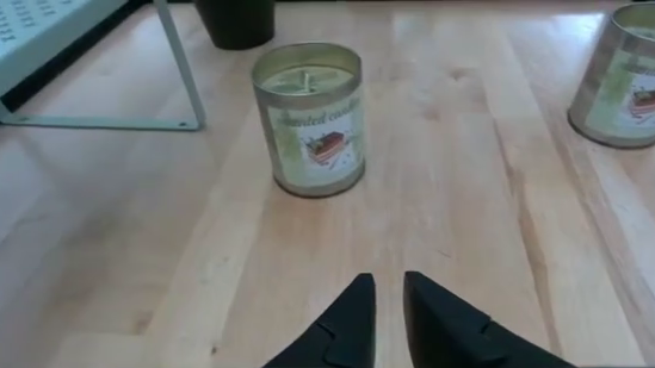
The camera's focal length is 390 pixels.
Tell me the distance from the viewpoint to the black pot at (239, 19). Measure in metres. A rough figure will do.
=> It's 0.45 metres away.
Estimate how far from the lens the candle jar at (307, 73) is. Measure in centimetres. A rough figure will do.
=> About 27 centimetres from the camera.
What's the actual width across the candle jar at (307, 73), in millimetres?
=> Best guess: 69 millimetres.
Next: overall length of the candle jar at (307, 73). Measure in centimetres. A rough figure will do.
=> 11 centimetres or so.
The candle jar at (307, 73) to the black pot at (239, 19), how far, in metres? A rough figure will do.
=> approx 0.24 metres
